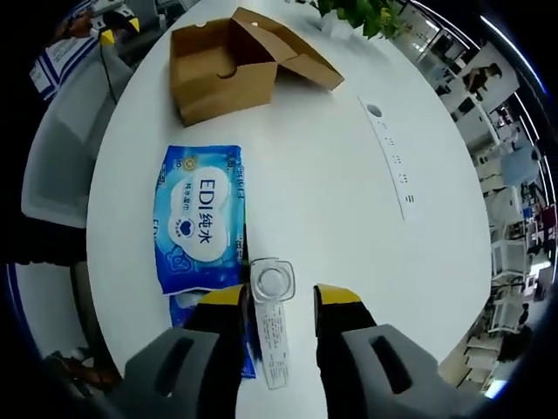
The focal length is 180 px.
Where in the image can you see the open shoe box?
(218, 70)

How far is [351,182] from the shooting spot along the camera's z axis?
0.896 feet

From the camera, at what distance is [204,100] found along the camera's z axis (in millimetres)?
222

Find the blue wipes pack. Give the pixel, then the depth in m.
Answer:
(200, 216), 0.193 m

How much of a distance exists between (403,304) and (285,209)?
267 mm

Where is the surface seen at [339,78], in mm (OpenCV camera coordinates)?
(113, -244, 274)

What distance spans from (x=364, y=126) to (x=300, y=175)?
19.0 centimetres

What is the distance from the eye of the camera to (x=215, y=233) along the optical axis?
0.628ft

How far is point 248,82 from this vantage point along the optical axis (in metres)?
0.224

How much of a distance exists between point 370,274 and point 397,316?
0.110 m

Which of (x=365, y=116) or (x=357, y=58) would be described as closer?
(x=365, y=116)

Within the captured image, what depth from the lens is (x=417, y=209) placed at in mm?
284

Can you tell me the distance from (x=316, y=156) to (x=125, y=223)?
315 millimetres

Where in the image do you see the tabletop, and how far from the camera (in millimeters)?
(349, 192), 268 millimeters

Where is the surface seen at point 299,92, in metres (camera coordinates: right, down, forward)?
(0.039, -0.227, 0.312)

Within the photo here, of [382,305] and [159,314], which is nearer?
[159,314]

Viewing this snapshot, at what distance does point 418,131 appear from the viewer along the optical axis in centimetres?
35.5

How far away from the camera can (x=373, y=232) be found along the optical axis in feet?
0.844

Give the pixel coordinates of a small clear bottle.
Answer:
(271, 281)

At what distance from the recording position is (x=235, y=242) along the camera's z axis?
19.3 centimetres

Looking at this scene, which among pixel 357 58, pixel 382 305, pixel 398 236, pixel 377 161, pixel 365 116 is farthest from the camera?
pixel 357 58
